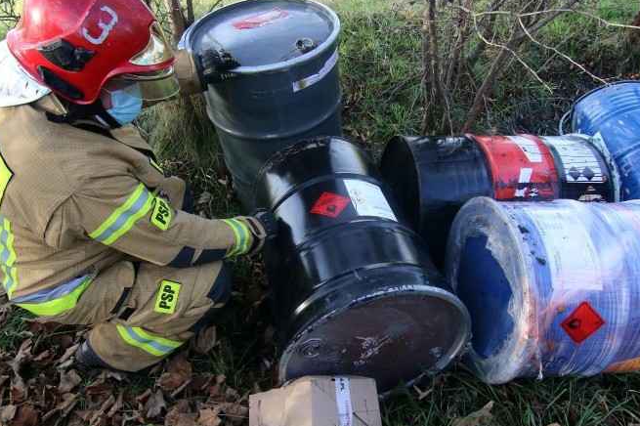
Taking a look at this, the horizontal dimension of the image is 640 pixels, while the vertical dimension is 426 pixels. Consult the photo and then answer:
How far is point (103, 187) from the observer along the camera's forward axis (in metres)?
1.91

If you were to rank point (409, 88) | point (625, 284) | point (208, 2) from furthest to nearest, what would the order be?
point (208, 2)
point (409, 88)
point (625, 284)

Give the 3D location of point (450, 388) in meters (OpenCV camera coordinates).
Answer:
(0.63, 0.84, 2.41)

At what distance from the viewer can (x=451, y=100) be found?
3.43m

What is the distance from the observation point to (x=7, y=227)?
2.13 m

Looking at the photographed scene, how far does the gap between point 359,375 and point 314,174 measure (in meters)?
0.97

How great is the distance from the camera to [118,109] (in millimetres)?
2095

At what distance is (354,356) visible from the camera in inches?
88.1

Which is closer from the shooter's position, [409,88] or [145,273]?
[145,273]

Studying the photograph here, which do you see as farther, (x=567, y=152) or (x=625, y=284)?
(x=567, y=152)

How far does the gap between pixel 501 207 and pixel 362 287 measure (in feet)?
2.28

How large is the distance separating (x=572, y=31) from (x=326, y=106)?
243 cm

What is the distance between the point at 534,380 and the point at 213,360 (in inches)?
62.3

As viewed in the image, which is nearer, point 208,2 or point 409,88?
point 409,88

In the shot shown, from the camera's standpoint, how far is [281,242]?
2.41 metres

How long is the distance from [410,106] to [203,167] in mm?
1611

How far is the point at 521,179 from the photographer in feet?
8.50

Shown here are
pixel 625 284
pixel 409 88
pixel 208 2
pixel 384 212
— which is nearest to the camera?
pixel 625 284

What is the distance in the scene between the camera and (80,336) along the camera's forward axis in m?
2.83

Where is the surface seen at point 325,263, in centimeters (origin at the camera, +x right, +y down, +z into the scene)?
(2, 21, 210)

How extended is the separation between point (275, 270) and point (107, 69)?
110 centimetres

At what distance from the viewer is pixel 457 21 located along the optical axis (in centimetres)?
278

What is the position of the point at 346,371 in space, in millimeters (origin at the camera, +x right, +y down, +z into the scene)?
(122, 731, 2324)
